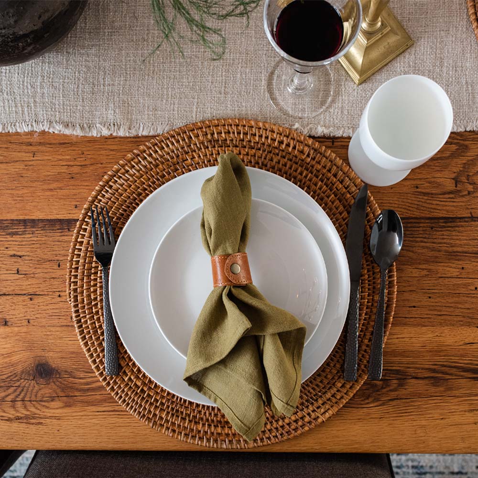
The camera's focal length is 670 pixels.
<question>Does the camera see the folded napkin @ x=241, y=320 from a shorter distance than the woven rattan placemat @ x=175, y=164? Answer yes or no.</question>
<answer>Yes</answer>
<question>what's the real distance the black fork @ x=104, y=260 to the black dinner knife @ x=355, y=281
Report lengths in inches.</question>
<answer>11.5 inches</answer>
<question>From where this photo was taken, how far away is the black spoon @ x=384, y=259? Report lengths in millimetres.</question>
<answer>782 millimetres</answer>
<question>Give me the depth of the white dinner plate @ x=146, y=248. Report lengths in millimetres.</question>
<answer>776 millimetres</answer>
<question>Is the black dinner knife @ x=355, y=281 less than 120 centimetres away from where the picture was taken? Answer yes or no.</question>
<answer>Yes</answer>
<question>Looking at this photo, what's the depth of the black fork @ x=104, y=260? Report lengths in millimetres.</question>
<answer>780 millimetres</answer>
